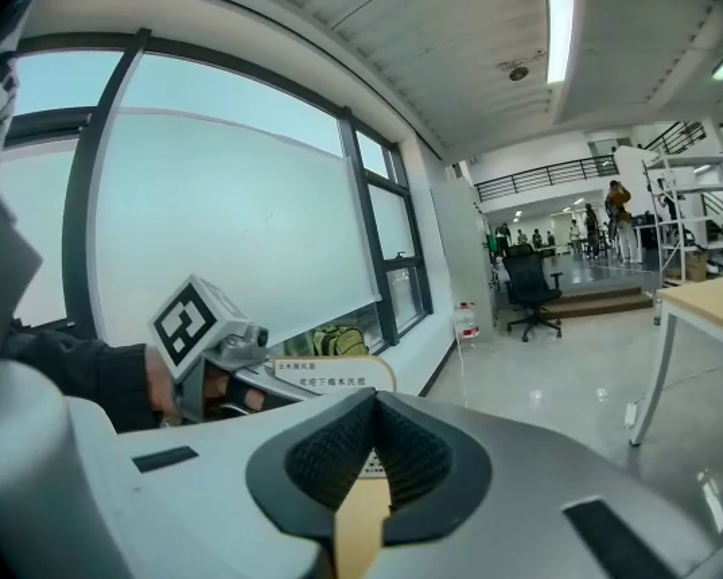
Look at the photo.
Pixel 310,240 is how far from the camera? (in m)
about 1.211 meters
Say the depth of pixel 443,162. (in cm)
about 284.6 centimeters
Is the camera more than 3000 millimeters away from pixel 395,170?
no
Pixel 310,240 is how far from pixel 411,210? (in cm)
about 145.5 centimeters
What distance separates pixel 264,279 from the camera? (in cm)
about 97.1 centimeters
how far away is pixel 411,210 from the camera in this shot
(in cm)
about 220.0 centimeters
